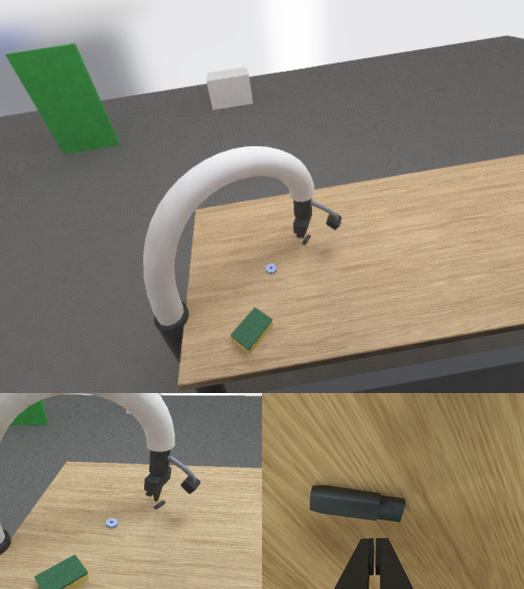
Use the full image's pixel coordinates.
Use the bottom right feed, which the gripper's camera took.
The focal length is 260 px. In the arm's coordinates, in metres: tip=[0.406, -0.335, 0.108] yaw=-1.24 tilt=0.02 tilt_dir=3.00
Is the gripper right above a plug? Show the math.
Plug: pixel (356, 503)
Going straight down, the gripper lands at: (375, 520)
Offset right in the picture ≈ -0.009 m
Offset up in the picture ≈ 0.011 m
Picture right, in the arm's axes = (cos(yaw), sin(yaw)) = (cos(-1.24), sin(-1.24)) = (0.325, -0.946)
Picture up, in the arm's axes = (-sin(yaw), cos(yaw)) = (0.946, 0.325)
Move = offset right × picture right + offset up × picture up = -0.009 × (0.325, -0.946) + 0.011 × (0.946, 0.325) = (0.007, 0.012) m
Target = tip + move = (0.406, -0.335) + (0.007, 0.012) = (0.413, -0.323) m
Distance to move = √(0.007² + 0.012²) = 0.014 m
Lined up (within 0.02 m)? 0.014 < 0.02, so yes
